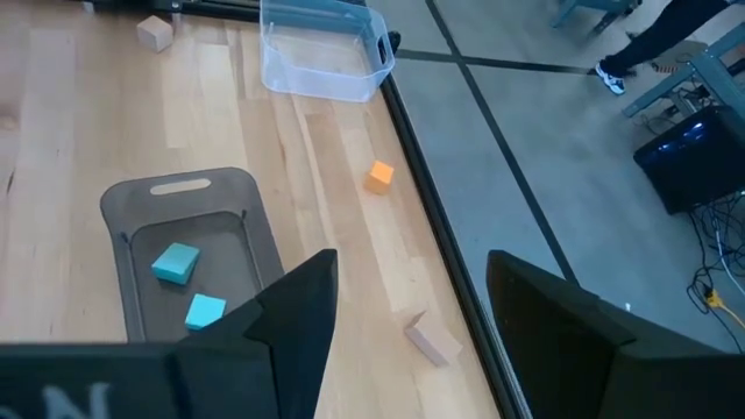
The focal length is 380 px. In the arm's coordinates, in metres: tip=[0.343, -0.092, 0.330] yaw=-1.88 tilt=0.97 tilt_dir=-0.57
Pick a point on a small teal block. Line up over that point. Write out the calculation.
Small teal block: pixel (175, 263)
Where the gripper would land: (265, 395)
Gap right in the picture ≈ -0.111 m
Gap up in the picture ≈ 0.112 m
Picture right, in the arm's axes = (cos(yaw), sin(yaw)) = (cos(-1.88), sin(-1.88)) = (-0.304, -0.953)
Picture up, in the arm's axes = (-sin(yaw), cos(yaw)) = (0.953, -0.304)
Move = gap right · picture right + gap up · picture up = -0.111 · (-0.304, -0.953) + 0.112 · (0.953, -0.304) = (0.140, 0.072) m
New position = tip + move = (0.343, -0.092) + (0.140, 0.072) = (0.483, -0.020) m
Length of the move = √(0.140² + 0.072²) = 0.157 m
Lined up already (within 0.02 m)? 0.157 ≥ 0.02, so no
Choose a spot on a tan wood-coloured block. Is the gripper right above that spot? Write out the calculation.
Tan wood-coloured block: pixel (427, 333)
Where the gripper would land: (265, 395)
Gap right in the picture ≈ 0.176 m
Gap up in the picture ≈ 0.071 m
Picture right, in the arm's axes = (cos(yaw), sin(yaw)) = (cos(-1.88), sin(-1.88)) = (-0.304, -0.953)
Picture up, in the arm's axes = (-sin(yaw), cos(yaw)) = (0.953, -0.304)
Move = gap right · picture right + gap up · picture up = 0.176 · (-0.304, -0.953) + 0.071 · (0.953, -0.304) = (0.014, -0.189) m
New position = tip + move = (0.343, -0.092) + (0.014, -0.189) = (0.357, -0.281) m
Length of the move = √(0.014² + (-0.189)²) = 0.190 m
Lined up (within 0.02 m)? 0.190 ≥ 0.02, so no
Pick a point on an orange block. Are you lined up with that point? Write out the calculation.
Orange block: pixel (378, 178)
Where the gripper would land: (265, 395)
Gap right in the picture ≈ 0.111 m
Gap up in the picture ≈ 0.276 m
Picture right, in the arm's axes = (cos(yaw), sin(yaw)) = (cos(-1.88), sin(-1.88)) = (-0.304, -0.953)
Picture up, in the arm's axes = (-sin(yaw), cos(yaw)) = (0.953, -0.304)
Move = gap right · picture right + gap up · picture up = 0.111 · (-0.304, -0.953) + 0.276 · (0.953, -0.304) = (0.229, -0.190) m
New position = tip + move = (0.343, -0.092) + (0.229, -0.190) = (0.572, -0.282) m
Length of the move = √(0.229² + (-0.190)²) = 0.298 m
Lined up (within 0.02 m)? 0.298 ≥ 0.02, so no
